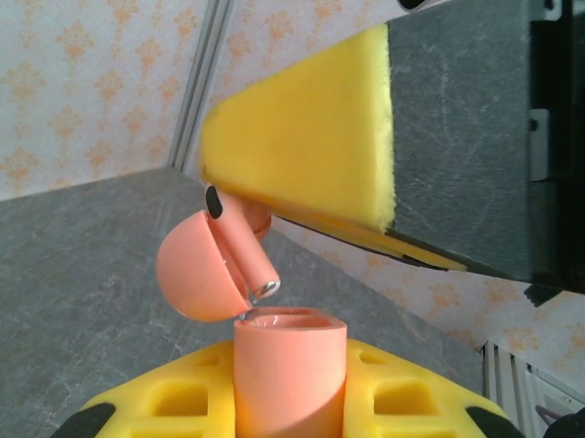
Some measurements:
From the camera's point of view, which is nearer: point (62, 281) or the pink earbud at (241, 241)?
pink earbud at (241, 241)
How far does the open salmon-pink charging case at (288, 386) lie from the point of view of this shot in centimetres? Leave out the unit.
6.3
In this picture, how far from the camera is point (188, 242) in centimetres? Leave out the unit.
6.8
